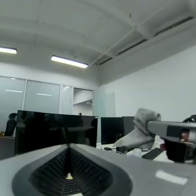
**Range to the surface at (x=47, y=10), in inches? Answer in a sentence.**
In this image, the depth of the surface at (x=47, y=10) is roughly 66.9 in.

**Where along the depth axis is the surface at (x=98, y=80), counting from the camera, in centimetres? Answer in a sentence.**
From the viewpoint of this photo, the surface at (x=98, y=80) is 447.9 cm away.

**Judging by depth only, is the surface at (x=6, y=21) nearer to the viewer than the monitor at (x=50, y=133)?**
No.

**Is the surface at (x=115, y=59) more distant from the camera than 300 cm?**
Yes.

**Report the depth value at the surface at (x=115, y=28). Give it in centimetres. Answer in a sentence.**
The surface at (x=115, y=28) has a depth from the camera of 267.4 cm.

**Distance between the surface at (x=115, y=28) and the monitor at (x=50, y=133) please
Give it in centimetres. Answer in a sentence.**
The vector from the surface at (x=115, y=28) to the monitor at (x=50, y=133) has a length of 320.0 cm.

